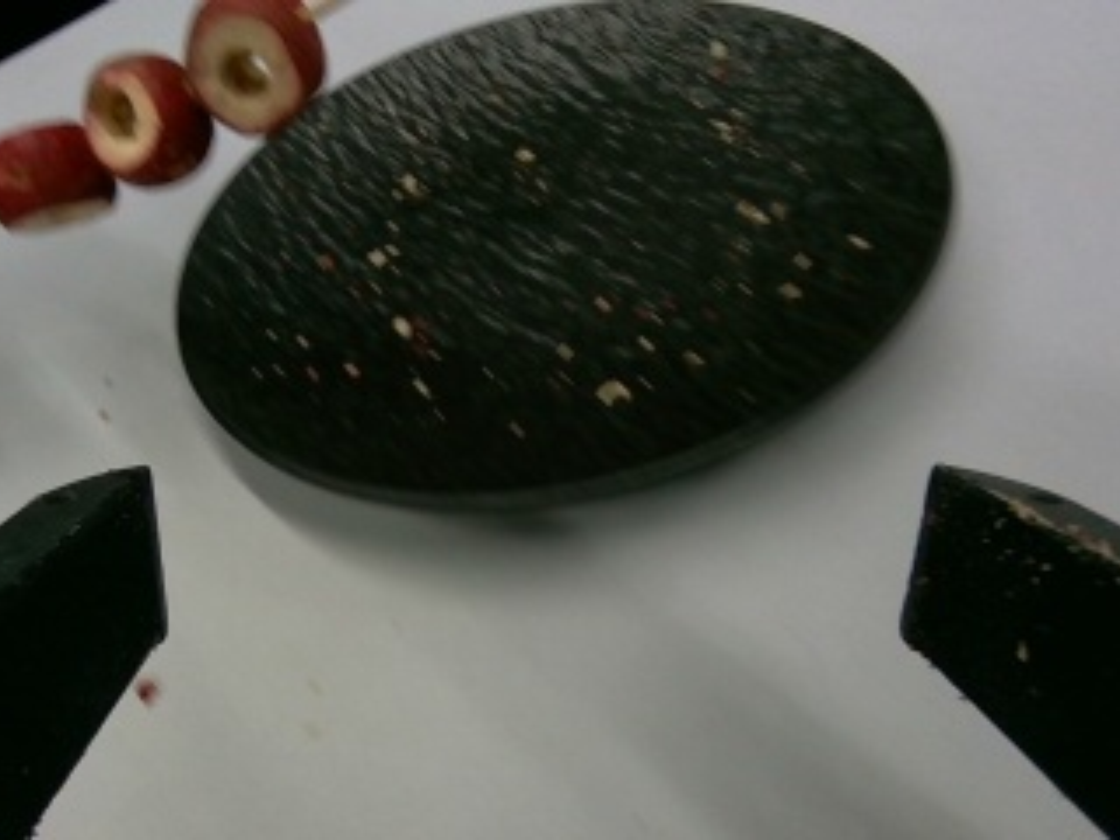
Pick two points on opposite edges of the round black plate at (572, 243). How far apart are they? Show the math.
Real size ≈ 19.8 cm
Opposite edges: (181, 330), (950, 177)
Size in pixels = √((950 − 181)² + (330 − 177)²) = 784 px
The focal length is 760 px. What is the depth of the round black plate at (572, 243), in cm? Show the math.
Depth = focal length × real size / size in pixels = 760 × 19.8 / 784 = 19.2 cm
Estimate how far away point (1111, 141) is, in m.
0.20
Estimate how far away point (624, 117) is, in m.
0.24
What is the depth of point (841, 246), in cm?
17.8
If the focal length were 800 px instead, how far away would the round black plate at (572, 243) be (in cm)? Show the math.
Depth = focal length × real size / size in pixels = 800 × 19.8 / 784 = 20.2 cm
